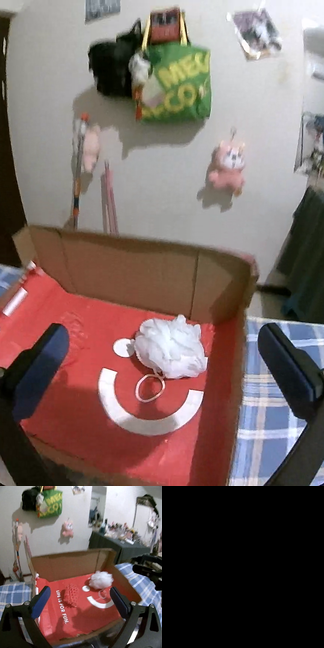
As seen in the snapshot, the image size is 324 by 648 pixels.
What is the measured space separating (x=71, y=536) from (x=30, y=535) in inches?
24.35

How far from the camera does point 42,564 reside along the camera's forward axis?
10.19 inches

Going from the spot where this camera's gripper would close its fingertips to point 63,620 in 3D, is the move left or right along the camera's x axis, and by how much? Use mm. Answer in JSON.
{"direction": "left", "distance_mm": 52}

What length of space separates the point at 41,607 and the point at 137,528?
2.142 metres

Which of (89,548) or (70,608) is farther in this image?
(89,548)

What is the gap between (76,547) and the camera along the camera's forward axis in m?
1.289

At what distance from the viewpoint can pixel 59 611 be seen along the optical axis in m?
0.224

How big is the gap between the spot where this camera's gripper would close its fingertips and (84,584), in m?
0.208

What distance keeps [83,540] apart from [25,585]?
3.771ft

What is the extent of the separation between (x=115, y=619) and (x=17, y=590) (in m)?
0.421

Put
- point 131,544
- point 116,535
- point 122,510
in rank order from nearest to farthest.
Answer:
point 131,544, point 116,535, point 122,510

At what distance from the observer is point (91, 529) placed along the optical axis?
1171 mm

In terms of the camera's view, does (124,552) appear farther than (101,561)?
Yes

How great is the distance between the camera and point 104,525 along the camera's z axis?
107.5cm

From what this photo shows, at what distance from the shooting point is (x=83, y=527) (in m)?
1.107

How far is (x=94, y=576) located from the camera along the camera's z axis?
30.4 centimetres

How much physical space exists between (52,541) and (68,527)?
319 millimetres

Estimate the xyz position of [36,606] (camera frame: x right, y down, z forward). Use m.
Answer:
(-0.048, 0.043, 0.066)

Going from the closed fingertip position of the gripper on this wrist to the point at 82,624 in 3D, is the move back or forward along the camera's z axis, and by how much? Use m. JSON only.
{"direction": "forward", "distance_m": 0.063}

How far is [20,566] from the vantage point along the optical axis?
2.768 feet

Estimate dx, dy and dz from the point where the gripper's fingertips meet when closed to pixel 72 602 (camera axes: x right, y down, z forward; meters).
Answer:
(-0.025, 0.082, 0.096)

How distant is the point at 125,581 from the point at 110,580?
0.069m

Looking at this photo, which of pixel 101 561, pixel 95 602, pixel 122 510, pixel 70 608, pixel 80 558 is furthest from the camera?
pixel 122 510

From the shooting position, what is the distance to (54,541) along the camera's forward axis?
3.492 feet

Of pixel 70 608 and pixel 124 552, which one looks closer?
pixel 70 608

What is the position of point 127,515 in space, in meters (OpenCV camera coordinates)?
(1.041, -1.143, 1.200)

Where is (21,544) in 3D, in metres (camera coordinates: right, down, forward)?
(-0.880, -0.324, 0.854)
